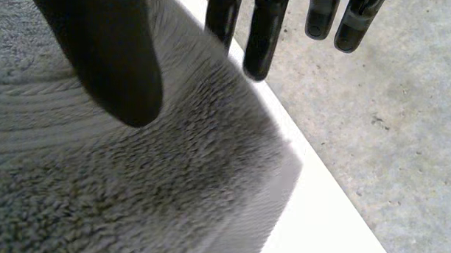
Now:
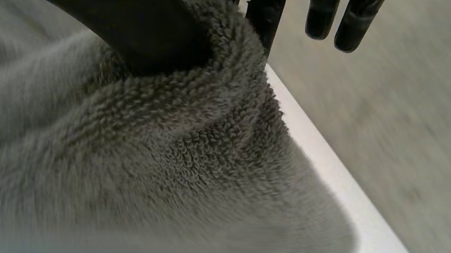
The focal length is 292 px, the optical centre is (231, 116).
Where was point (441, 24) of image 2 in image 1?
out of view
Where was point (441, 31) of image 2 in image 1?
out of view
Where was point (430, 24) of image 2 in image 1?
out of view
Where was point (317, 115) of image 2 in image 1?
out of view
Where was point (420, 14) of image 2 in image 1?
out of view
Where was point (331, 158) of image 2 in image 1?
out of view
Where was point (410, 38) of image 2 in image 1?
out of view
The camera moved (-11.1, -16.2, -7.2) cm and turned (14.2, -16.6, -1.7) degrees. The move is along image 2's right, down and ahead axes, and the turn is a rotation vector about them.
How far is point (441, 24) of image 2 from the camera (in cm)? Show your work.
Same point in image 1: out of view, so can't triangulate
Depth ≈ 53.6 cm
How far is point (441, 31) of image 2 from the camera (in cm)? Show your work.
Same point in image 1: out of view, so can't triangulate
Depth ≈ 53.5 cm
